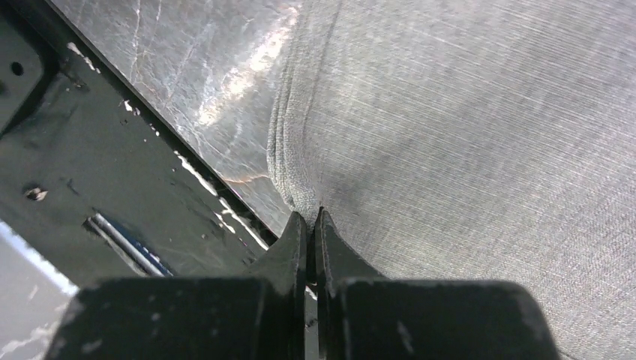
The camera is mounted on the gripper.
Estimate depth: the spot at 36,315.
Its depth is about 21.1 centimeters.
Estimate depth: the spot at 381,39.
Its depth is about 13.7 centimeters.
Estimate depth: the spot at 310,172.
Its depth is about 15.6 centimeters.
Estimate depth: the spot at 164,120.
Its depth is about 16.1 centimeters.
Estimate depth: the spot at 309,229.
Its depth is about 11.9 centimeters.
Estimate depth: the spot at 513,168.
Its depth is about 14.6 centimeters.
